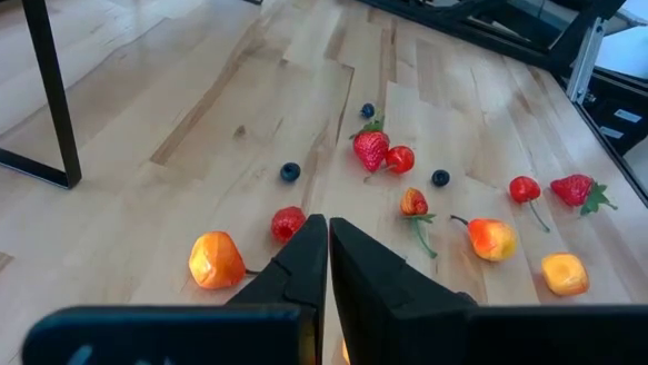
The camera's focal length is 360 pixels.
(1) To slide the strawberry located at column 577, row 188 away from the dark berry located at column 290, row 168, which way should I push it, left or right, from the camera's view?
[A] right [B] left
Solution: [A]
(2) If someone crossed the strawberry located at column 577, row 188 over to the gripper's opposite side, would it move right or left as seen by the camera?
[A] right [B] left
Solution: [B]
